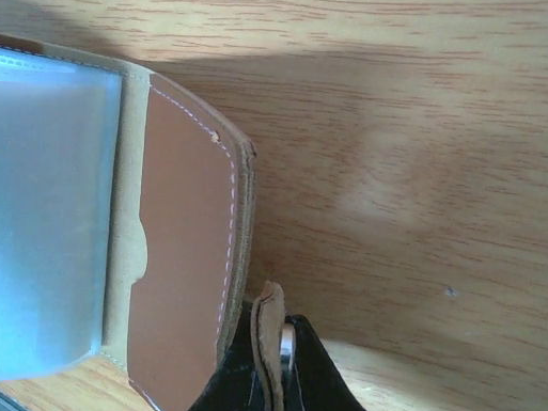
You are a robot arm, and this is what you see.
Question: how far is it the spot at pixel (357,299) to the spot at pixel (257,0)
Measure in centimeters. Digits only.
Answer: 7.4

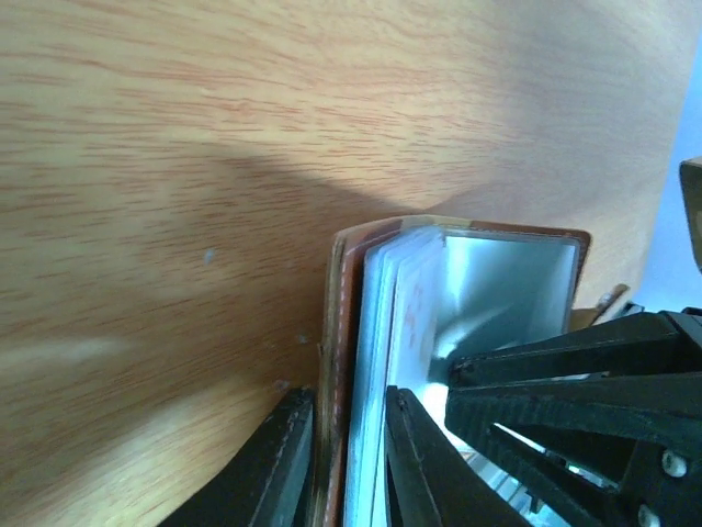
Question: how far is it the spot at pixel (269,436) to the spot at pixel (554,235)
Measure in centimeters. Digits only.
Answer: 13.7

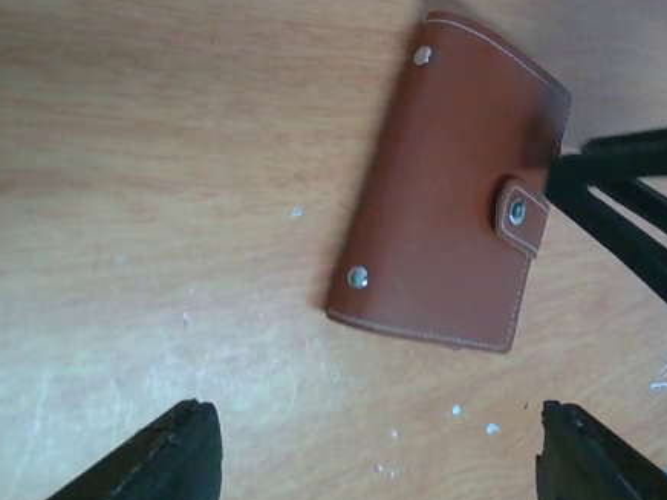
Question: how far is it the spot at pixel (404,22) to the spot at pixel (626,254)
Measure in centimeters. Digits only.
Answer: 10.3

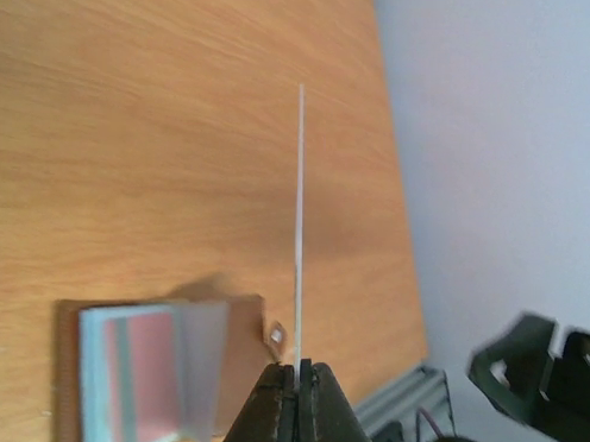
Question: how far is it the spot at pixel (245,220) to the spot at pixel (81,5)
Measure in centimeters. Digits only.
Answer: 21.7

